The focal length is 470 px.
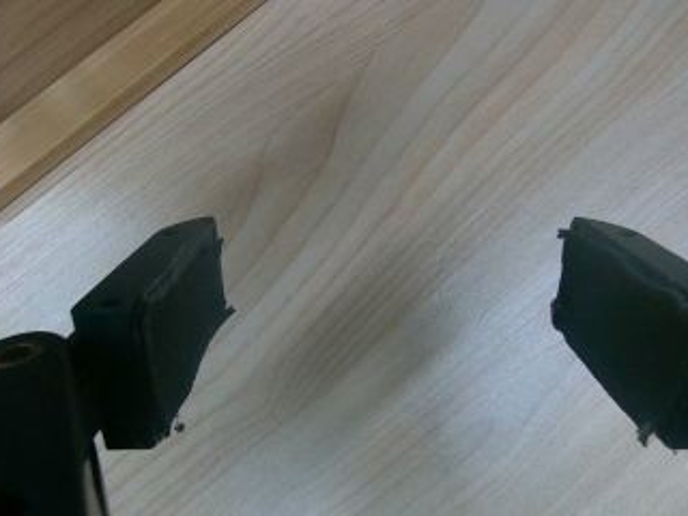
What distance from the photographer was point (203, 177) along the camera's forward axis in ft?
0.59

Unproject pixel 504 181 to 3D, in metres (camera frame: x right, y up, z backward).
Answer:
(0.061, 0.029, -0.176)

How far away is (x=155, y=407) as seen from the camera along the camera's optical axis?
7.6 cm

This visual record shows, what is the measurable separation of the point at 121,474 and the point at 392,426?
0.318 feet

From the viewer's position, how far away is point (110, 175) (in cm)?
18.0

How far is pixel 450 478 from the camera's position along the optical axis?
0.16 m

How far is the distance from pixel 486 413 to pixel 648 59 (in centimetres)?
15.3

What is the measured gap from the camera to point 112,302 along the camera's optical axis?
74mm

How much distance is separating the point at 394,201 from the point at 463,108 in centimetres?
4.6

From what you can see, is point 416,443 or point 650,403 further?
point 416,443

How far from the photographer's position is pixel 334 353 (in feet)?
0.56

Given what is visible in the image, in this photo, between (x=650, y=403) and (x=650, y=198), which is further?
(x=650, y=198)

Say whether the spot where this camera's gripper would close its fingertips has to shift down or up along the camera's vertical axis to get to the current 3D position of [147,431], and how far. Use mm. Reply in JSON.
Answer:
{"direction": "down", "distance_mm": 26}

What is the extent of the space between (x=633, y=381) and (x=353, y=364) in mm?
101

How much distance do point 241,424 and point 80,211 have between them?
10.0cm

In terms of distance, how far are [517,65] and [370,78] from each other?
0.191 feet

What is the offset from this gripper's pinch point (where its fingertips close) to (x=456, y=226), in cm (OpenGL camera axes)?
(2.9, 1.4, -6.3)

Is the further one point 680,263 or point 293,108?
point 293,108

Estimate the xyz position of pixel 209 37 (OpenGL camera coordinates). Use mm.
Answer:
(-52, 86, -183)

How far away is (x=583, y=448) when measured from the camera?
0.16 metres

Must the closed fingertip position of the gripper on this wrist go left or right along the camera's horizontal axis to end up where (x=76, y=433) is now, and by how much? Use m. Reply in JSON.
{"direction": "left", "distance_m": 0.045}

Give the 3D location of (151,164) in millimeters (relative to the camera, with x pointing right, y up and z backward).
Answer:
(-73, 36, -180)

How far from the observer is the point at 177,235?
0.10m

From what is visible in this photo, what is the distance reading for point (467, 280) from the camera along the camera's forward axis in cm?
17.1

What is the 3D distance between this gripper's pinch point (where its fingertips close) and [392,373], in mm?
69
